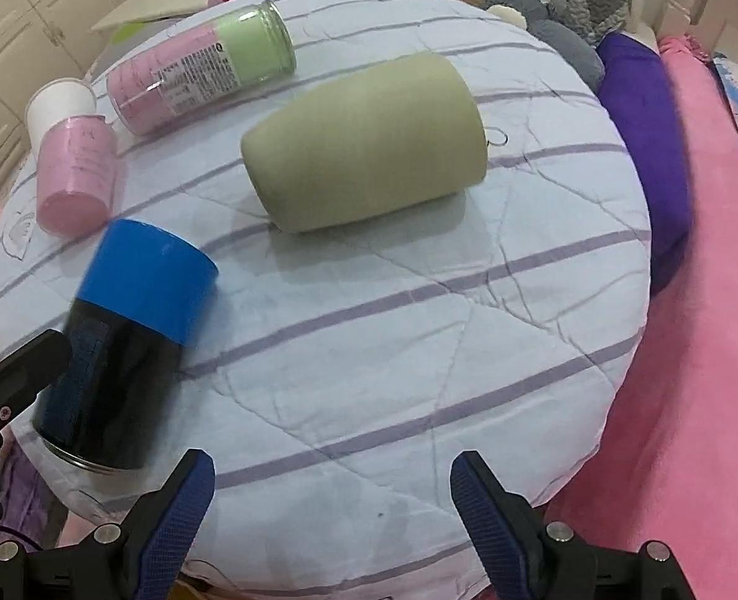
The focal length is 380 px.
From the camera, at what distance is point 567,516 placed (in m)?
0.410

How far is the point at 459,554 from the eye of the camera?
15.3 centimetres

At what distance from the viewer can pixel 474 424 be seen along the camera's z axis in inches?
6.39

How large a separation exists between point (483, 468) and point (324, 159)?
0.133 metres

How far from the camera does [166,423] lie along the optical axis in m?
0.169

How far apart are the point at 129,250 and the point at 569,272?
21.7 centimetres

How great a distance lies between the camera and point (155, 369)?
148mm

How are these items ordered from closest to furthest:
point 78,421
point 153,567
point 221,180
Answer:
1. point 153,567
2. point 78,421
3. point 221,180

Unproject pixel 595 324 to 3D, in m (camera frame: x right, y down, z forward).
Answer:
(0.120, 0.009, 0.178)

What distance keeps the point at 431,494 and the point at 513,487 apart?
42 millimetres

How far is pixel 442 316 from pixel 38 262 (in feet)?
0.959

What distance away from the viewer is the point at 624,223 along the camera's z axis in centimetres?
20.1

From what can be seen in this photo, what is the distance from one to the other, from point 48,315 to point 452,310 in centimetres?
26.0

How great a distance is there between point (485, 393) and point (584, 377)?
2.21 inches

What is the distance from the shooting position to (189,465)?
0.307 feet

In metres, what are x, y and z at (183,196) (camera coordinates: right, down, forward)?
(-0.118, -0.071, 0.224)

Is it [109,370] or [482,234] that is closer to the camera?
[109,370]

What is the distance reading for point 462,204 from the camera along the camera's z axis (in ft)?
0.676

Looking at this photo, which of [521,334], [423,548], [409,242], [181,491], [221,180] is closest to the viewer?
[181,491]

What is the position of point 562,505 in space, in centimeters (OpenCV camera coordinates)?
(28.2, 27.2, 43.3)

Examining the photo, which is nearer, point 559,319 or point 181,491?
point 181,491

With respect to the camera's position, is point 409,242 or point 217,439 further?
point 409,242

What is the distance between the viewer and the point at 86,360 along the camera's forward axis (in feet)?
0.418
